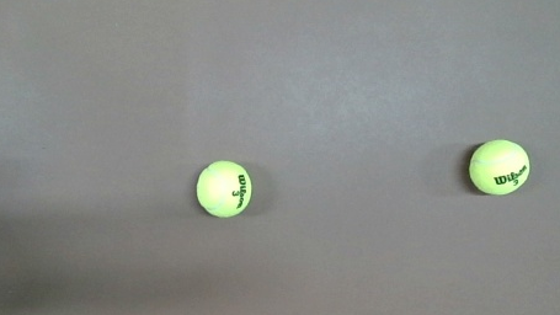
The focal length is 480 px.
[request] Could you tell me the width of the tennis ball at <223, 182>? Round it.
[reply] My estimate is 6 cm.
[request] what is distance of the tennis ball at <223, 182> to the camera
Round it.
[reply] 56 cm, roughly.
